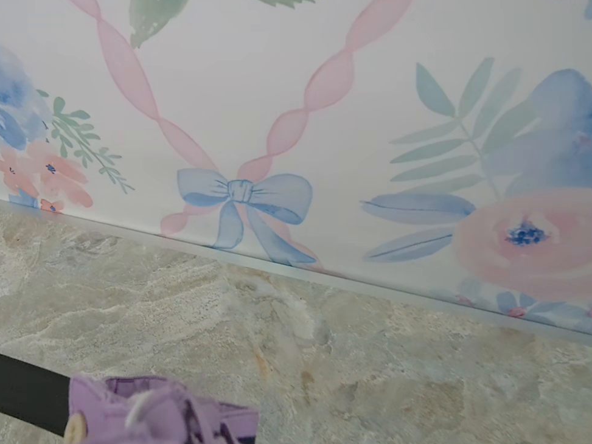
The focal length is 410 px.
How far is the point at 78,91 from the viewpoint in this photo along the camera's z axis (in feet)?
1.241

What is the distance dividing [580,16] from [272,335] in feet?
1.028

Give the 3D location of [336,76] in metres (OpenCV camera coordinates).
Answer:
(0.026, -0.107, 0.346)

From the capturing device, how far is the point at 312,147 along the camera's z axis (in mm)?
391

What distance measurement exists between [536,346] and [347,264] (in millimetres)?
182

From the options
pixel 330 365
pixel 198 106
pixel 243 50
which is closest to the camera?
pixel 243 50

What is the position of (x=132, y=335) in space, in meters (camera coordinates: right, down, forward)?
(-0.168, 0.109, 0.388)

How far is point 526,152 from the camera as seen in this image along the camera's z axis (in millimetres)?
372

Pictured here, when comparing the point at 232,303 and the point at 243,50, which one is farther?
the point at 232,303

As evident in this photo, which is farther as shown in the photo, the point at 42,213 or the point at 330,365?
the point at 42,213

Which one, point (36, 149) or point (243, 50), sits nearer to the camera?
point (243, 50)

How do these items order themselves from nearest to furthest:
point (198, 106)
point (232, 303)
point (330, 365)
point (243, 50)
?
point (243, 50)
point (198, 106)
point (330, 365)
point (232, 303)

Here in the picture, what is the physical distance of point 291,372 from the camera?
390mm

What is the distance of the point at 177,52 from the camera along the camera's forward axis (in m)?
0.344

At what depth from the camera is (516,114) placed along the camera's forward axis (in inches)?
13.88

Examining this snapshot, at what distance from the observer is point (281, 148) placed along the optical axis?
39.5cm

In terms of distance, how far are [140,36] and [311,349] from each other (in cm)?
31.1

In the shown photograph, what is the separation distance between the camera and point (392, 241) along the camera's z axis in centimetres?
45.1

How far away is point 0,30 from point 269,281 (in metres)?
0.359

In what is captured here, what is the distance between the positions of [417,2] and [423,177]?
13.8 centimetres

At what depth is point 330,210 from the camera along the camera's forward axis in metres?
0.436

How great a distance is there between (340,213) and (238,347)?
16.3cm

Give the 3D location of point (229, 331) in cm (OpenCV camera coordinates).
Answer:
(-7.0, 10.4, 40.7)
